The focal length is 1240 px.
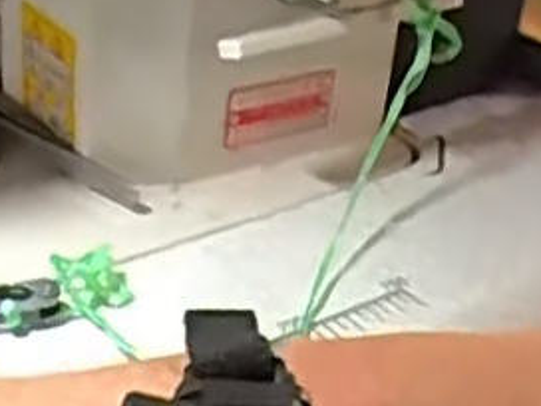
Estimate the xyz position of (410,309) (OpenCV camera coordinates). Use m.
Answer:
(0.051, 0.039, 0.448)

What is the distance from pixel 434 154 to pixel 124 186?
0.132 m

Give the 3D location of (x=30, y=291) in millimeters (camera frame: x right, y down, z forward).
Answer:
(-81, 30, 425)

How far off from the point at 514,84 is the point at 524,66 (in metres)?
0.012

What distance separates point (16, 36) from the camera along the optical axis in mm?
522

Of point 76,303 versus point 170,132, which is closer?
point 76,303

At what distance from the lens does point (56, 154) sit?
1.628 ft

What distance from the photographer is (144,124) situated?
1.590ft

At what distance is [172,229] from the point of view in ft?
1.573

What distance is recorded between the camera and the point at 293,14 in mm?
464

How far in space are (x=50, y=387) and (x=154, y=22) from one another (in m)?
0.177

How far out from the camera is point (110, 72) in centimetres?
47.3

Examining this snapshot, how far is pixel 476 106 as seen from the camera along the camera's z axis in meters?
0.545

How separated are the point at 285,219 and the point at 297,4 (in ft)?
0.276

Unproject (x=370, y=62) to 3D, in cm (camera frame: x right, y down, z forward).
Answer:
(4.2, -5.8, 50.9)

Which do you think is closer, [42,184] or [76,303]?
[76,303]

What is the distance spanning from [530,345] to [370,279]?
0.132 m

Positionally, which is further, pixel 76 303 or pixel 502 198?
pixel 502 198

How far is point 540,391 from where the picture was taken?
324 mm

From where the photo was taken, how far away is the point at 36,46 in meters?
0.501

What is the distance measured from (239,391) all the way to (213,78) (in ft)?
0.661
